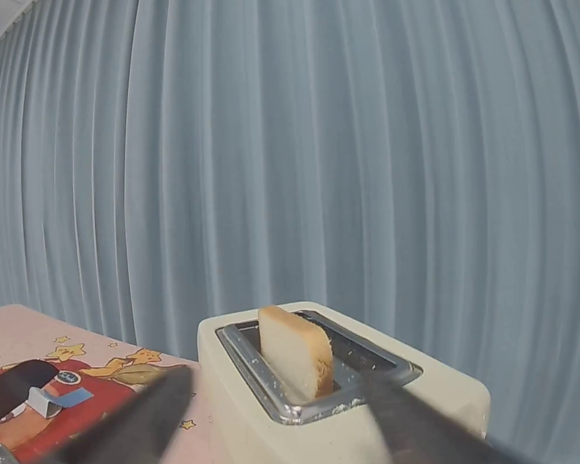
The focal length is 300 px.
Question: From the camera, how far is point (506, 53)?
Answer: 0.642 m.

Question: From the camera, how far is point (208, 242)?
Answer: 1.003 m.

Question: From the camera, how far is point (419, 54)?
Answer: 0.716 m.

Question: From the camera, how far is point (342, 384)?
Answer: 0.156 m.

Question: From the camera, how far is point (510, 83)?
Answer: 0.654 m.

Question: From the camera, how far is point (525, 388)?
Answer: 0.732 m.

